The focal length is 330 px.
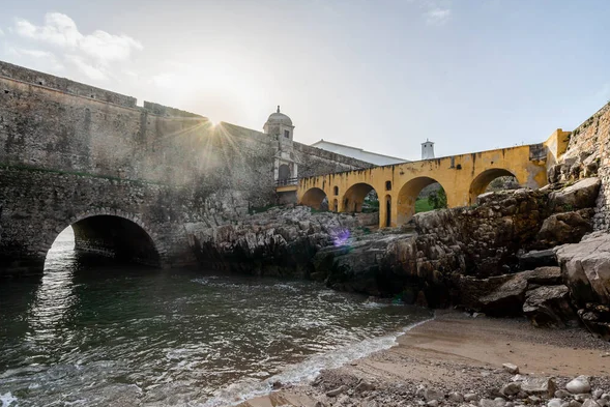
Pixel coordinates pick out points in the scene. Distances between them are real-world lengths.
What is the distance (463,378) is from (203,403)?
416cm

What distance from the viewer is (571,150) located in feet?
39.2

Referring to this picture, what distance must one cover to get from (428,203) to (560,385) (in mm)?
23823

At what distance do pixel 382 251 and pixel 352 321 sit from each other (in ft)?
15.6

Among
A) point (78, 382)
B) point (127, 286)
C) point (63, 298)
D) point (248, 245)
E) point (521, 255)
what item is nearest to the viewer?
point (78, 382)

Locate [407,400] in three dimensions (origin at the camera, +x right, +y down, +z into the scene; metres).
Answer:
(1.46, 2.81, 4.71)

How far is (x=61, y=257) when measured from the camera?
1034 inches

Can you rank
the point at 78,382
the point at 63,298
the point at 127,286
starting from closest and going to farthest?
the point at 78,382, the point at 63,298, the point at 127,286

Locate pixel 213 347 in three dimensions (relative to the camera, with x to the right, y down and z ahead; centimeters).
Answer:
(-213, 337, 775)

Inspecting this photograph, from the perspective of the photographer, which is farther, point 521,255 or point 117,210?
point 117,210

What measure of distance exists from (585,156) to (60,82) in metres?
25.2

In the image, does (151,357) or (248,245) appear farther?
(248,245)

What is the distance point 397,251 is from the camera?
497 inches

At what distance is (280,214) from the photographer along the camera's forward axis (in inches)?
976

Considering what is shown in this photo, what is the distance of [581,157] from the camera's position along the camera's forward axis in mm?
10782

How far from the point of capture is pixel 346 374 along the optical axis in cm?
581

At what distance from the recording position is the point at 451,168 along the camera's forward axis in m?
17.7

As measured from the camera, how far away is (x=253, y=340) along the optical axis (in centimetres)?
821

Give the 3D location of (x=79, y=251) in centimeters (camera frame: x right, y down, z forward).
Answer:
(-2020, 426, 2980)

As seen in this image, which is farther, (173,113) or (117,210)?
(173,113)

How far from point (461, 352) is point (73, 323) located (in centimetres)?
1038

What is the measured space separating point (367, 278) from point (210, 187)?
52.7 feet

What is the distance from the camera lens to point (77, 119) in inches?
772
